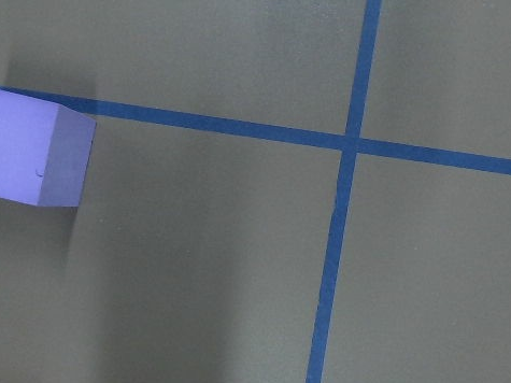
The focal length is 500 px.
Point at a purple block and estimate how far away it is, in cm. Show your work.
Position in the image: (17, 147)
Edge pixels: (6, 197), (28, 97)
Size in pixels = √((28 − 6)² + (197 − 97)²) = 102 px
True size ≈ 5.9 cm
Depth = focal length × true size ÷ size in pixels = 500 × 5.9 ÷ 102 = 28.9 cm
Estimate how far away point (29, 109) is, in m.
0.283
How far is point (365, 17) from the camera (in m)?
0.335
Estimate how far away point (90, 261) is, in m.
0.342
